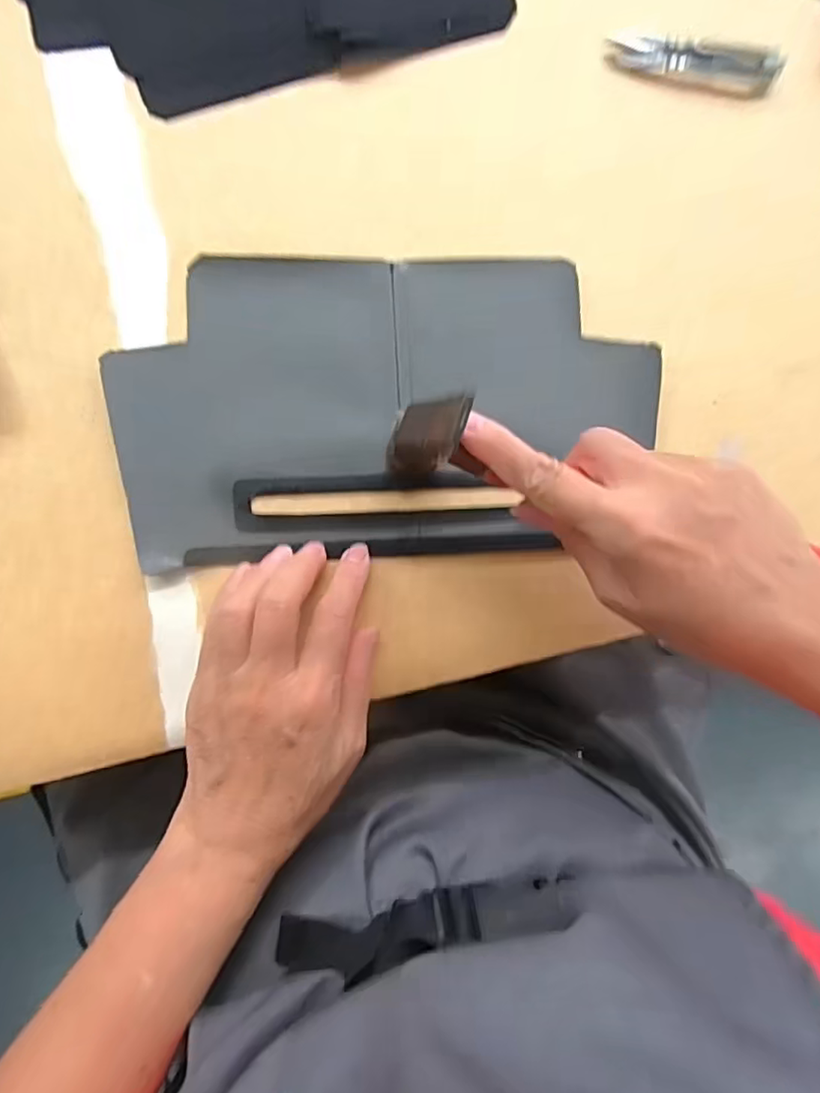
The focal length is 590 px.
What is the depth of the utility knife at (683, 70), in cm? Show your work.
Edges: (605, 53), (780, 76)
Physical span across the line of sight ≈ 10.4 cm
Span in pixels = √((780 − 605)² + (76 − 53)²) = 177 px
Depth = focal length × physical span / span in pixels = 590 × 10.4 / 177 = 34.7 cm
